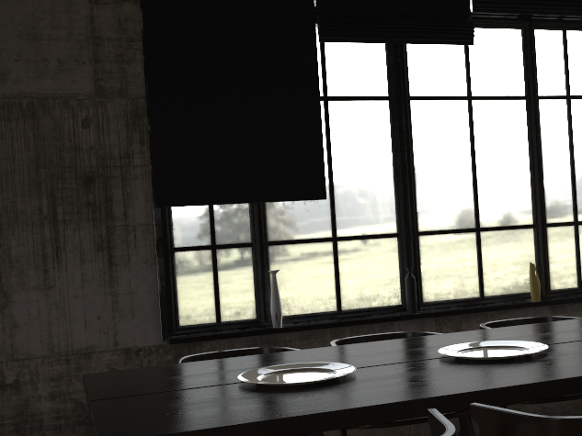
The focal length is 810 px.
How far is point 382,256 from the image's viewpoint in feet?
20.0

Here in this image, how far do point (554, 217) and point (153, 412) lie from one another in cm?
440

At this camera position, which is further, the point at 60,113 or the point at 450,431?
the point at 60,113

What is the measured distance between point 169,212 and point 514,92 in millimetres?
2899

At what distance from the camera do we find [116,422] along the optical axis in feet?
9.70

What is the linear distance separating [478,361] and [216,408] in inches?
51.2

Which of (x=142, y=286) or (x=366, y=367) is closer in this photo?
(x=366, y=367)

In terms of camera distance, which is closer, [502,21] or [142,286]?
[142,286]

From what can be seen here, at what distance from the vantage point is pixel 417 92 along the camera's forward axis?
6218mm

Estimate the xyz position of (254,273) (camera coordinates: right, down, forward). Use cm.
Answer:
(-26, 40, 581)

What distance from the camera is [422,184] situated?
619cm

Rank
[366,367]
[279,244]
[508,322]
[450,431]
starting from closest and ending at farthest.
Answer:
[450,431], [366,367], [508,322], [279,244]

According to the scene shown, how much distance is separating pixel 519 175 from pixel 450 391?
3.73 metres

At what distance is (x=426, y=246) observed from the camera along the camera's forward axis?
6.18 m

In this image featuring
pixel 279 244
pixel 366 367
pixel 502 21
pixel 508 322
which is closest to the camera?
pixel 366 367

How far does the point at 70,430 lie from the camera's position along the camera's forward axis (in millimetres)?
5336

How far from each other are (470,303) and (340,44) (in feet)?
7.24

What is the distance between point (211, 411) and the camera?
119 inches

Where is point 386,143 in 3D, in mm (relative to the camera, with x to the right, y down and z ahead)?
(722, -561, 6127)

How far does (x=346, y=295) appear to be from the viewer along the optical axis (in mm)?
5990

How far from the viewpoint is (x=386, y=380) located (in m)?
3.38

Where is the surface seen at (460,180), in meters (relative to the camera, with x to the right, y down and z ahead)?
(1.32, -0.29, 6.29)

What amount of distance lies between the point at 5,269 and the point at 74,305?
481 millimetres
